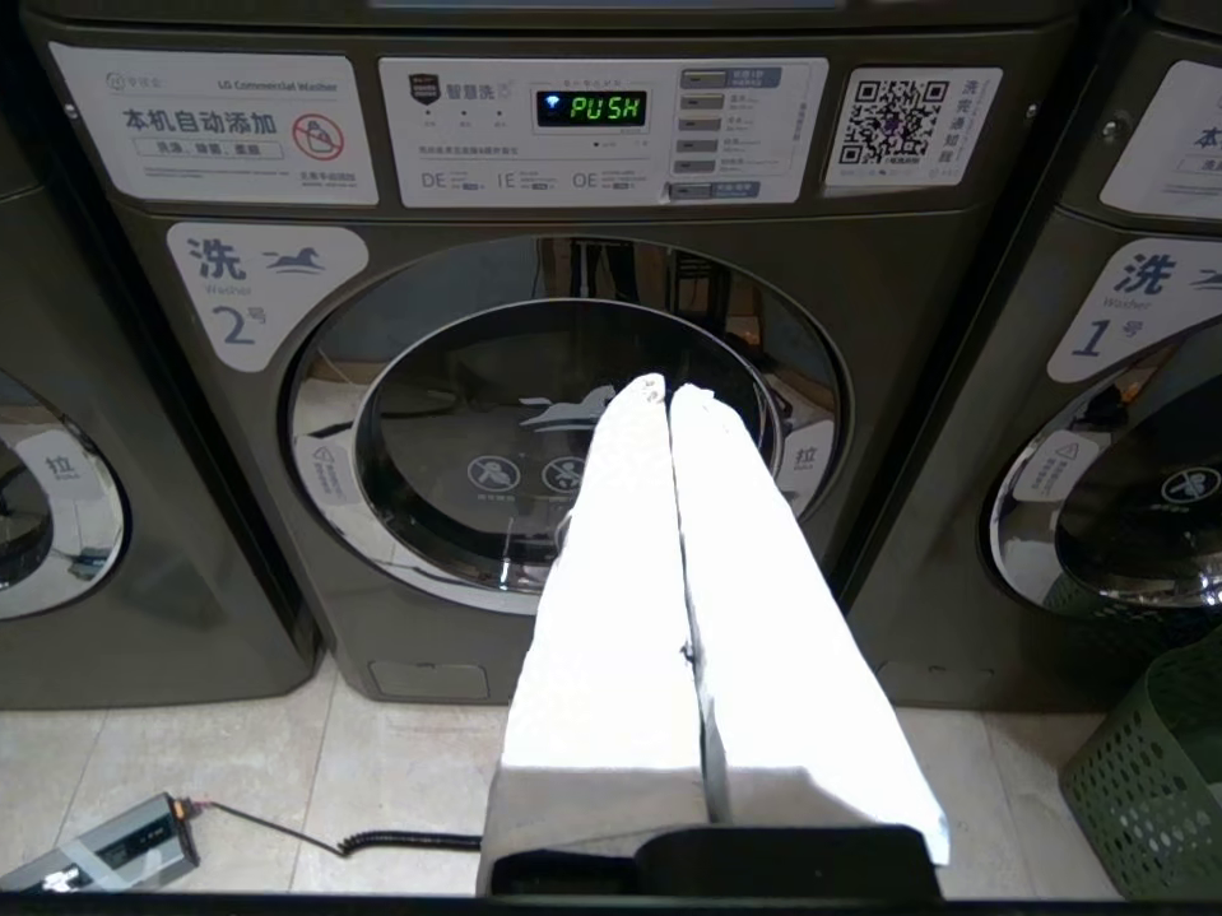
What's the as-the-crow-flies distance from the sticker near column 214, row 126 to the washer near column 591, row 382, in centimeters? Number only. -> 35.8
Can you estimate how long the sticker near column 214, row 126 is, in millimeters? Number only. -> 182
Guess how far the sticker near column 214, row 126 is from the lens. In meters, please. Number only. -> 0.541
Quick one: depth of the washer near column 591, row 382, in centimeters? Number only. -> 75.9
